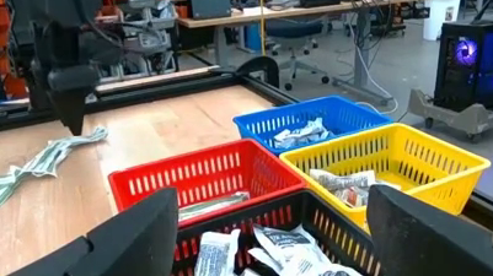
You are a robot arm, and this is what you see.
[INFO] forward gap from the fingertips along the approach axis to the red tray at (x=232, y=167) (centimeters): 28.8
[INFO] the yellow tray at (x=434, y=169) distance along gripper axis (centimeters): 25.6
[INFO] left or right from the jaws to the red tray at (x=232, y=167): left
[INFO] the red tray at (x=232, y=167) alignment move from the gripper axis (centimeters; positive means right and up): -1.0, -12.5
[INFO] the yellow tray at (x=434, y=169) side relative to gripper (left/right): right
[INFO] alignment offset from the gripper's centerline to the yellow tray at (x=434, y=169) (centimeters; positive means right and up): 18.6, -11.3
